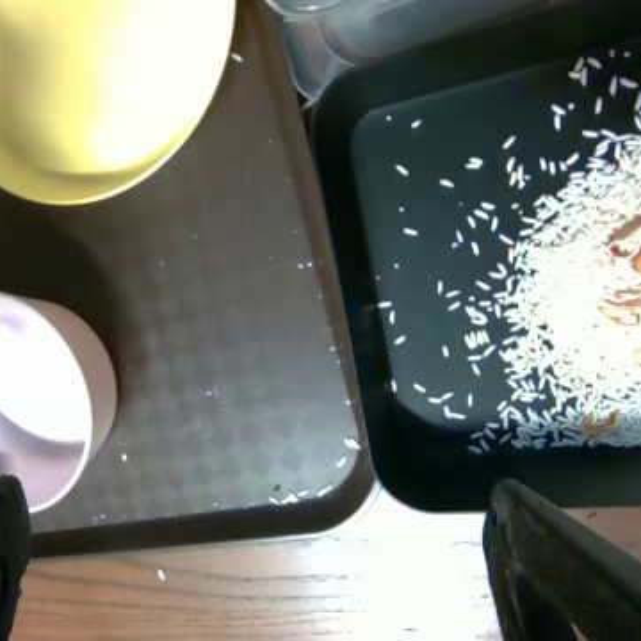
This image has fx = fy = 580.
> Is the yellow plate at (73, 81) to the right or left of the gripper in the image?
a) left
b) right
a
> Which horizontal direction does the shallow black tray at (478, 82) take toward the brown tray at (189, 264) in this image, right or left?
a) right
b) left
b
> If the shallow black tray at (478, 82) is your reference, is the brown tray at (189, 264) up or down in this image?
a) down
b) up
a
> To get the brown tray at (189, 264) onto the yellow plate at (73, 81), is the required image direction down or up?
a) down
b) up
b
